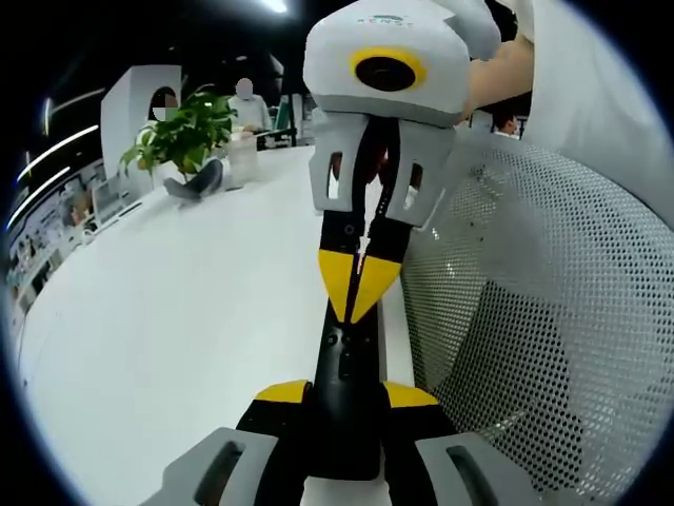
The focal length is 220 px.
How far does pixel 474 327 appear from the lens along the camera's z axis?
15.4 cm

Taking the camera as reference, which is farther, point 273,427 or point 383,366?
point 383,366

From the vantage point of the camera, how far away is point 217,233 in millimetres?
292

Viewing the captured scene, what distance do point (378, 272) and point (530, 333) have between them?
0.376ft

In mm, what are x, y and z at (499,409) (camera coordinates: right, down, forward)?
(100, 91, 103)

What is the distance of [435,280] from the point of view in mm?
206

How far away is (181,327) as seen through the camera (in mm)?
154

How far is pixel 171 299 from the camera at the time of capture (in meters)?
0.18

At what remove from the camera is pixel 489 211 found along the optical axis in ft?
0.56

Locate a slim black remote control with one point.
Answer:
(343, 363)

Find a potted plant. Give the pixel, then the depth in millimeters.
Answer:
(184, 132), 358 millimeters

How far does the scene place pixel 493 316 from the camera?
14.3 cm

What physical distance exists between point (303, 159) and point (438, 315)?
809mm

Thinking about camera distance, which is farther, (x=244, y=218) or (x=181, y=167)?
(x=181, y=167)

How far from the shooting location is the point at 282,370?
0.438ft

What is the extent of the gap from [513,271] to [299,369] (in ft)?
0.56

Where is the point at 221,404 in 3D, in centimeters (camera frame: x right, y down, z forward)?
(-8.3, 8.4, 10.8)

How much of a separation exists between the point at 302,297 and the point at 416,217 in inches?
4.73

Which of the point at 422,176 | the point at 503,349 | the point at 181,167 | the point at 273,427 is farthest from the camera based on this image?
the point at 181,167

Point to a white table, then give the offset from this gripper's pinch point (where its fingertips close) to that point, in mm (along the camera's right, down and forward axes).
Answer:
[191,317], offset (-143, -10, 39)
